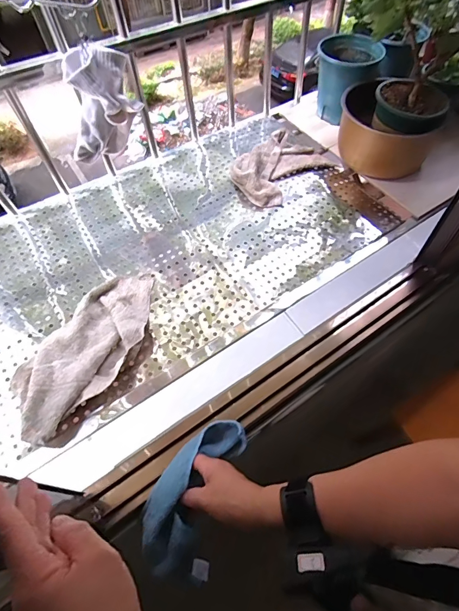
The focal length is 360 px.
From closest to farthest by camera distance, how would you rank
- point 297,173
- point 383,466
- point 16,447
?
point 383,466
point 16,447
point 297,173

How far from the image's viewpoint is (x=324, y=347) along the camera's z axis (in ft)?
2.032

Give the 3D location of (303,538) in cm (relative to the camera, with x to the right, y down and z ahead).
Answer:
(7.5, 22.8, 38.0)

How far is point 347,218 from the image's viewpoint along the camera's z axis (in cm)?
77.2

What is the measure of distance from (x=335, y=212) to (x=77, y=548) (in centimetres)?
71.6

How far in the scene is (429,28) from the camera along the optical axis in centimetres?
80.3

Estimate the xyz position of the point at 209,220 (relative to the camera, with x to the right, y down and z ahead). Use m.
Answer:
(-0.042, -0.190, 0.781)

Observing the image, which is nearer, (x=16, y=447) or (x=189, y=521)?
(x=189, y=521)

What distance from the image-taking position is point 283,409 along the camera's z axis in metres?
0.605

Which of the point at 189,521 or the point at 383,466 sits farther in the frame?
the point at 189,521

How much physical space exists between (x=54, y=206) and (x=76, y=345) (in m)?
0.381

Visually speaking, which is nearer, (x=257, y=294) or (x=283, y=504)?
(x=283, y=504)

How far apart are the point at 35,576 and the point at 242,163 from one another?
0.777 metres

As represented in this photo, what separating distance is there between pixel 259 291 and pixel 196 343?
154 millimetres

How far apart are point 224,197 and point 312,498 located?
2.069ft

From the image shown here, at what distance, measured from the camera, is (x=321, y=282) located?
69.0 centimetres

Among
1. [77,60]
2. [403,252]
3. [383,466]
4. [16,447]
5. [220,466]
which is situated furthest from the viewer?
[403,252]

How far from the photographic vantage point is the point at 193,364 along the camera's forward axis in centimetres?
62.7

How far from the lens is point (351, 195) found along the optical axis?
79.2cm

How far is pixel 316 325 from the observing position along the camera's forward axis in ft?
2.137

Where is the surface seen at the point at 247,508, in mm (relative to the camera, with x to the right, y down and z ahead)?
(21, 215, 413)

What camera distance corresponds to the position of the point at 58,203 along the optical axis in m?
0.821

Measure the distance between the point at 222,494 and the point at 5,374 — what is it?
425mm
